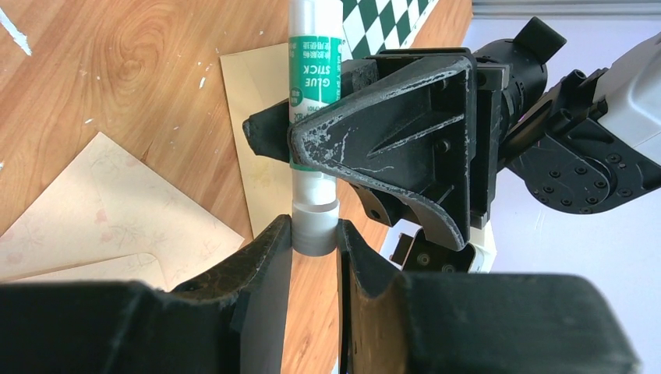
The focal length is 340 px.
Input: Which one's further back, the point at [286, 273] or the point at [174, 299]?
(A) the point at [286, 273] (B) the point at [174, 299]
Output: A
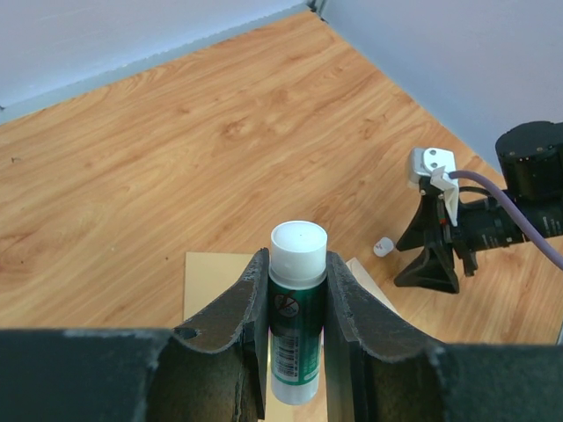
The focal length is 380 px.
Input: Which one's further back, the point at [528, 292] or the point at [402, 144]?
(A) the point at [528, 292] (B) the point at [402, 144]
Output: B
